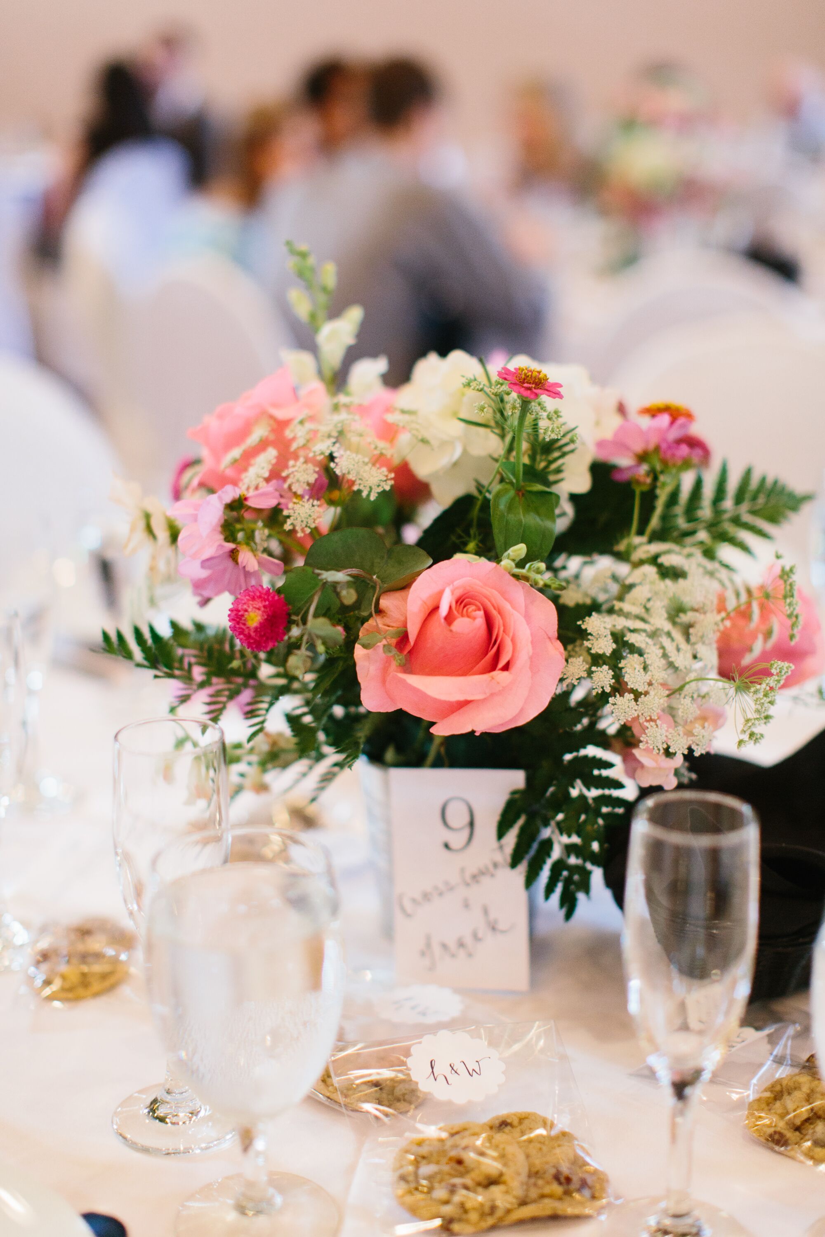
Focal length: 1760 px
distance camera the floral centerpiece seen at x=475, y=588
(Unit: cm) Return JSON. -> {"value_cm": 74.2}
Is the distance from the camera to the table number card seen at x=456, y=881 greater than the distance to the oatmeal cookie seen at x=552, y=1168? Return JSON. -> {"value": true}
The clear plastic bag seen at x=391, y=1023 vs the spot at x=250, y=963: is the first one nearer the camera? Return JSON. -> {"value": false}
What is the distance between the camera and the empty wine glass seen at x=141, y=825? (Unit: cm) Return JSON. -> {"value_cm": 76.6}
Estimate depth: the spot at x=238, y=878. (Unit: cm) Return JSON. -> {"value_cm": 68.1}
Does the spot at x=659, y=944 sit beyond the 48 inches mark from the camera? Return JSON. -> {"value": false}
